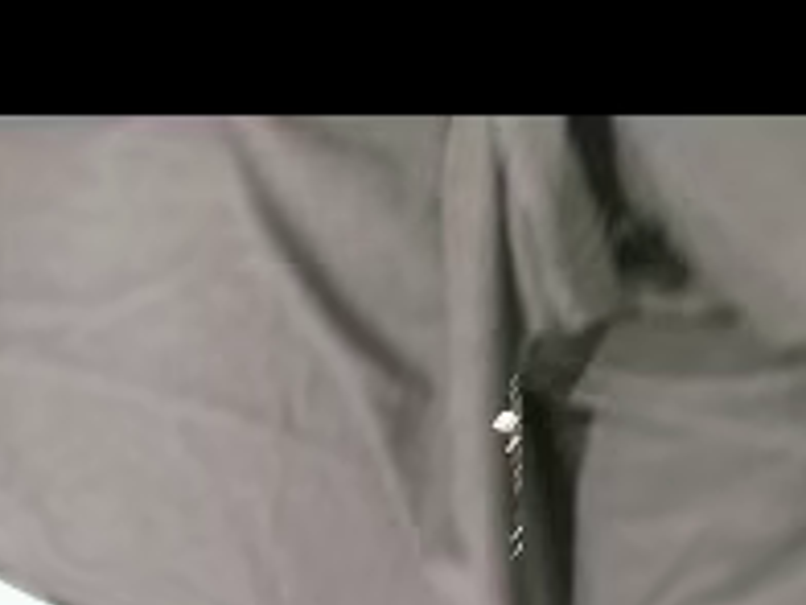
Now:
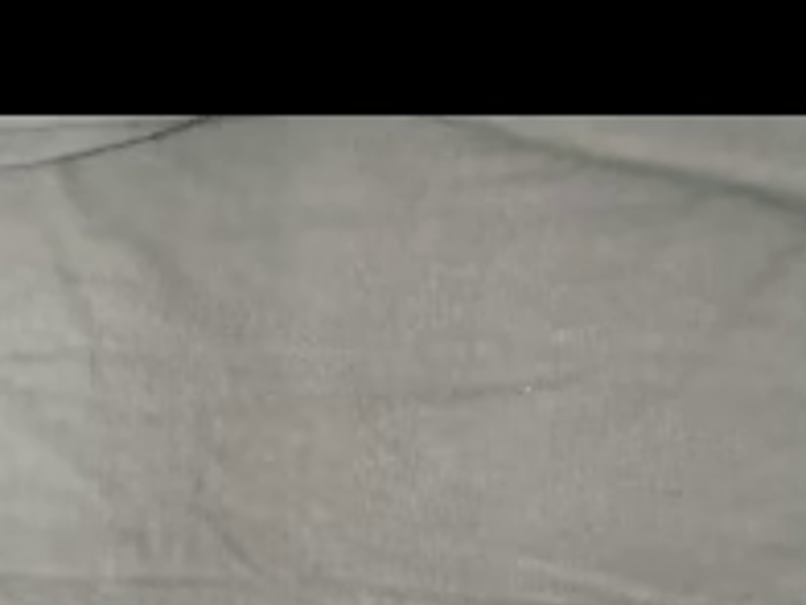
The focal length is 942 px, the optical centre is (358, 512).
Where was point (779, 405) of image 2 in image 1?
out of view
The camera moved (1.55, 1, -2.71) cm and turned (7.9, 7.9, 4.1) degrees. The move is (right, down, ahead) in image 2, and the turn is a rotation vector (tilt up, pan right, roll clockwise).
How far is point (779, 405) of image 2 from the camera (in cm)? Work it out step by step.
Match in image 1: out of view, so can't triangulate
Estimated depth ≈ 30.1 cm
